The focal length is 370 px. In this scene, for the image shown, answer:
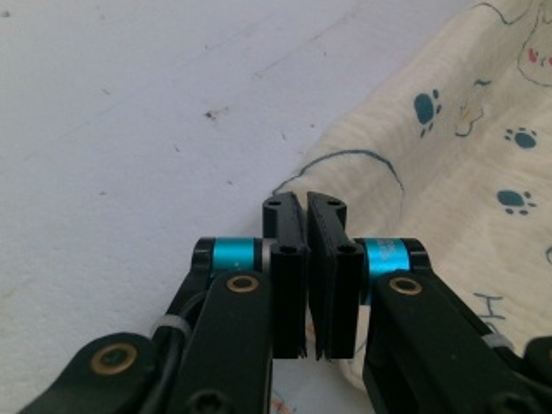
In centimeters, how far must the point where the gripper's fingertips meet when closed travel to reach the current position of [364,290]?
3.7

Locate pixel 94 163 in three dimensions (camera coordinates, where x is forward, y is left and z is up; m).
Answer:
(0.166, 0.083, 0.020)

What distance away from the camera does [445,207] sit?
0.542 ft

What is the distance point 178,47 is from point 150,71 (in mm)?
27

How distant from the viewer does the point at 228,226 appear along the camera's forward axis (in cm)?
15.4

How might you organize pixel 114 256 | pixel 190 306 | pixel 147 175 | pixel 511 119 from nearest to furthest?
pixel 190 306 → pixel 114 256 → pixel 147 175 → pixel 511 119

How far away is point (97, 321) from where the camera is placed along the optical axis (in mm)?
127

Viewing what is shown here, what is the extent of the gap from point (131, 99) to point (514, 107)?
0.667ft

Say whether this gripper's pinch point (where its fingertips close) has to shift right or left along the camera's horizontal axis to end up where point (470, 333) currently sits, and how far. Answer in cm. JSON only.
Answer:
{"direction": "right", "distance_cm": 2.3}

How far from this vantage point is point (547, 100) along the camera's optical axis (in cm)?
21.0

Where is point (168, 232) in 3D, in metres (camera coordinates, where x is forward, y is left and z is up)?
(0.150, 0.044, -0.010)

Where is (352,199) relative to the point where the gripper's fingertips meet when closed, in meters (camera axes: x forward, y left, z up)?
(0.016, -0.020, 0.009)

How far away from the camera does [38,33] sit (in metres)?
0.216

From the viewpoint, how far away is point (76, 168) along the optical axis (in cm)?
16.3

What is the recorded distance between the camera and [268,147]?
0.181 m

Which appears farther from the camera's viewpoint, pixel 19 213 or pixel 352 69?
pixel 352 69

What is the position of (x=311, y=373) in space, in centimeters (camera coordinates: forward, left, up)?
(12.4, -1.2, -5.5)

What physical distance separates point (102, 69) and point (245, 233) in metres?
0.131

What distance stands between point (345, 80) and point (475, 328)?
18.0 cm

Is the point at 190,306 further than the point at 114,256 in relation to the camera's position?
No

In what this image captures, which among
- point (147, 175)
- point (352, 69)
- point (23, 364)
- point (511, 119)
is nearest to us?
point (23, 364)

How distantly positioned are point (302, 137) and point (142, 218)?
3.40 inches

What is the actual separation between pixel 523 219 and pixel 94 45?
0.243 metres

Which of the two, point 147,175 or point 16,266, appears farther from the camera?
point 147,175

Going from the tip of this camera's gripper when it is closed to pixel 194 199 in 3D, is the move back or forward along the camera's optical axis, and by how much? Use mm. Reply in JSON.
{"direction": "forward", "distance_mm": 47}

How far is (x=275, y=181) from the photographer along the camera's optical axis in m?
0.169

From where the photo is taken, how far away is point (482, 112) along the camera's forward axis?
0.639ft
